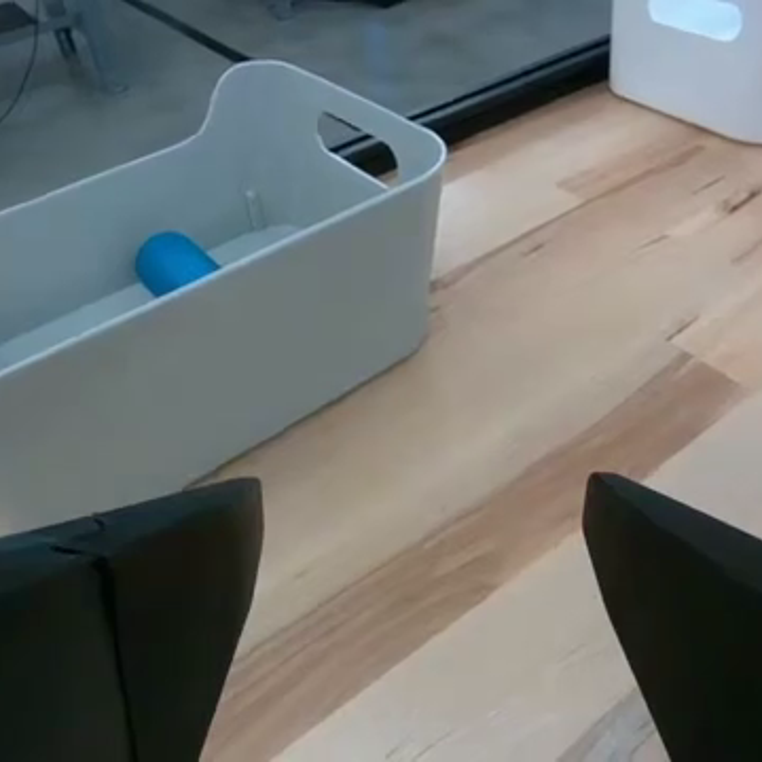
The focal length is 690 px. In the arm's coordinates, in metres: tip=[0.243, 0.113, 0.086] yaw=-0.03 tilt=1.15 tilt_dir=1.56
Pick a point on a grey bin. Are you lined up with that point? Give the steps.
Grey bin: at (130, 316)
Going straight down, the gripper lands at: (414, 737)
Error right in the image ≈ -0.071 m
Error up in the image ≈ 0.079 m
Image right, in the arm's axes = (cos(yaw), sin(yaw)) = (cos(-0.03), sin(-0.03)) = (1.000, -0.030)
Image up, in the arm's axes = (-sin(yaw), cos(yaw)) = (0.030, 1.000)
Move = error right × image right + error up × image up = -0.071 × (1.000, -0.030) + 0.079 × (0.030, 1.000) = (-0.069, 0.081) m
New position = tip + move = (0.243, 0.113) + (-0.069, 0.081) = (0.174, 0.194) m
Length of the move = √((-0.069)² + 0.081²) = 0.106 m
Lined up (within 0.02 m)? 0.106 ≥ 0.02, so no
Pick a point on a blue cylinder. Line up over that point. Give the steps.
Blue cylinder: at (176, 261)
Going straight down, the gripper lands at: (414, 737)
Error right in the image ≈ -0.096 m
Error up in the image ≈ 0.196 m
Image right, in the arm's axes = (cos(yaw), sin(yaw)) = (cos(-0.03), sin(-0.03)) = (1.000, -0.030)
Image up, in the arm's axes = (-sin(yaw), cos(yaw)) = (0.030, 1.000)
Move = error right × image right + error up × image up = -0.096 × (1.000, -0.030) + 0.196 × (0.030, 1.000) = (-0.090, 0.199) m
New position = tip + move = (0.243, 0.113) + (-0.090, 0.199) = (0.153, 0.312) m
Length of the move = √((-0.090)² + 0.199²) = 0.218 m
Lined up before moving (within 0.02 m)? 0.218 ≥ 0.02, so no
